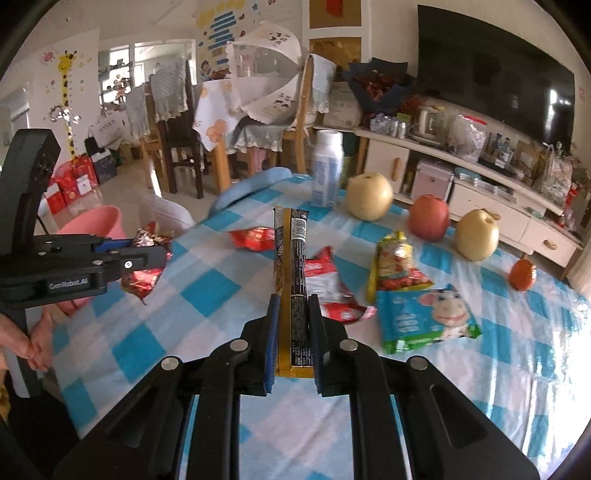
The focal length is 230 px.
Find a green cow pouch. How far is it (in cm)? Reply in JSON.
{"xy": [425, 318], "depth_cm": 19.1}
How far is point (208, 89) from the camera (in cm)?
99.1
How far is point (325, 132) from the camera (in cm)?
33.8
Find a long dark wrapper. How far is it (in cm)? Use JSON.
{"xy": [292, 281], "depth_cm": 13.0}
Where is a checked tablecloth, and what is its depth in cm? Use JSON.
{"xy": [207, 292], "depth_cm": 24.4}
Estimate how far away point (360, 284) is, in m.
0.26
